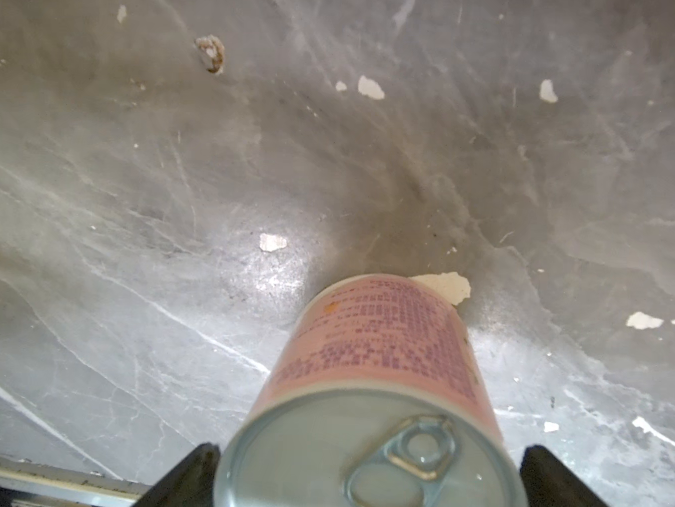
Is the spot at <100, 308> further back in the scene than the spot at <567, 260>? Yes.
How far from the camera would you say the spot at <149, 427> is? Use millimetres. ~166 millimeters.
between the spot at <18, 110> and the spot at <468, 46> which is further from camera The spot at <18, 110>.
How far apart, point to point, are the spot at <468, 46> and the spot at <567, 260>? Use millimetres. ~75 millimeters.
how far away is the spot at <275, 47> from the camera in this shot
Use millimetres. ~110 millimeters.
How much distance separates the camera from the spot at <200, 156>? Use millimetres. ~124 millimeters.
